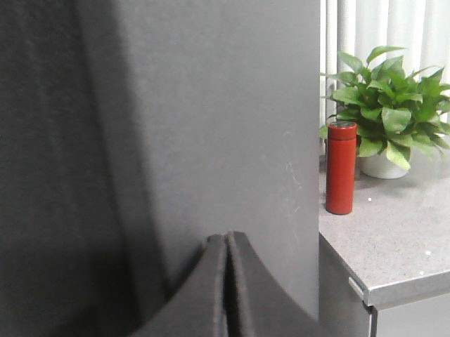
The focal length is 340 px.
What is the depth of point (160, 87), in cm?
9.6
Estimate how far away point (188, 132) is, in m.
0.110
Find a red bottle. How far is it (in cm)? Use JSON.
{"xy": [340, 168], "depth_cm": 80.1}
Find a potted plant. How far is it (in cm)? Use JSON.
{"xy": [384, 105], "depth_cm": 88.1}
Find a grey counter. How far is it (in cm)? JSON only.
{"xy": [394, 239], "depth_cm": 73.7}
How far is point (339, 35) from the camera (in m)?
1.052
